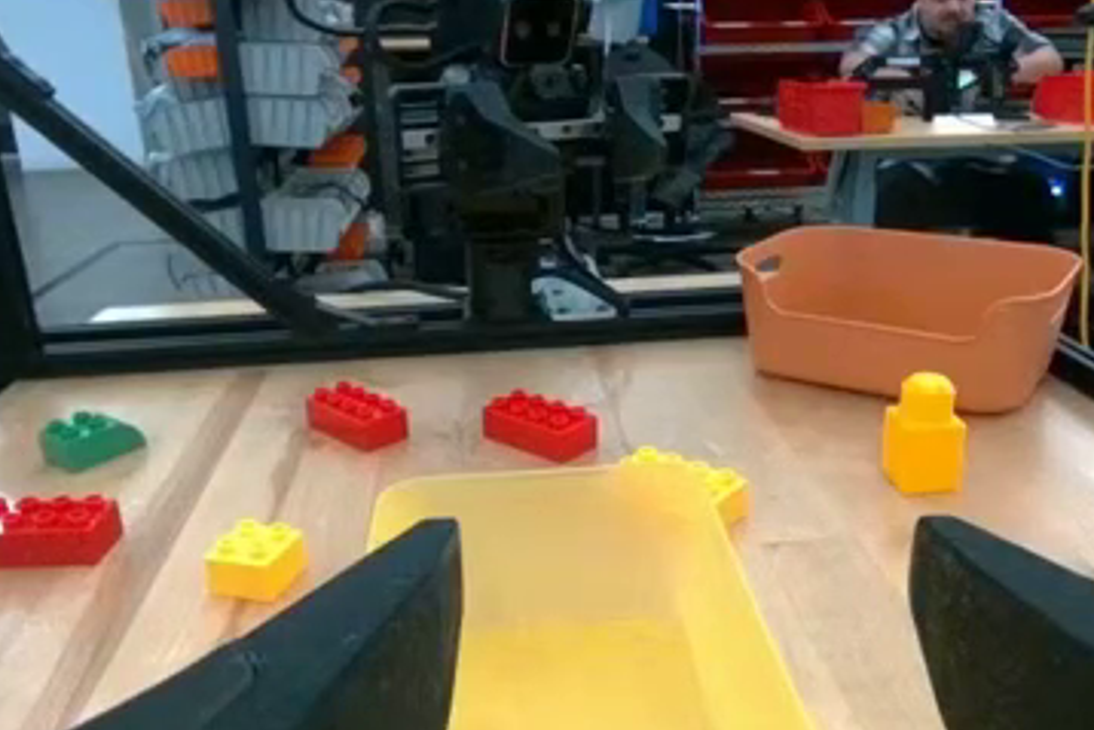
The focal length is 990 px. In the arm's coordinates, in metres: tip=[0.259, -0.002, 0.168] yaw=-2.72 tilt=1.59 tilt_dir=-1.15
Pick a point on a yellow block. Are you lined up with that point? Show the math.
Yellow block: at (255, 563)
Spot straight below the gripper: below the image
Offset right in the image ≈ -0.159 m
Offset up in the image ≈ 0.273 m
Image right, in the arm's axes = (cos(yaw), sin(yaw)) = (cos(-2.72), sin(-2.72)) = (-0.912, -0.409)
Image up, in the arm's axes = (-sin(yaw), cos(yaw)) = (0.409, -0.912)
Move = offset right × image right + offset up × image up = -0.159 × (-0.912, -0.409) + 0.273 × (0.409, -0.912) = (0.257, -0.184) m
Target = tip + move = (0.259, -0.002) + (0.257, -0.184) = (0.516, -0.186) m
Length of the move = √(0.257² + (-0.184)²) = 0.316 m
Lined up (within 0.02 m)? 0.316 ≥ 0.02, so no
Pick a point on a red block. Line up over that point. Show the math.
Red block: at (539, 426)
Spot straight below the gripper: below the image
Offset right in the image ≈ -0.044 m
Offset up in the image ≈ 0.419 m
Image right, in the arm's axes = (cos(yaw), sin(yaw)) = (cos(-2.72), sin(-2.72)) = (-0.912, -0.409)
Image up, in the arm's axes = (-sin(yaw), cos(yaw)) = (0.409, -0.912)
Move = offset right × image right + offset up × image up = -0.044 × (-0.912, -0.409) + 0.419 × (0.409, -0.912) = (0.211, -0.364) m
Target = tip + move = (0.259, -0.002) + (0.211, -0.364) = (0.470, -0.366) m
Length of the move = √(0.211² + (-0.364)²) = 0.421 m
Lined up to begin with (within 0.02 m)? 0.421 ≥ 0.02, so no
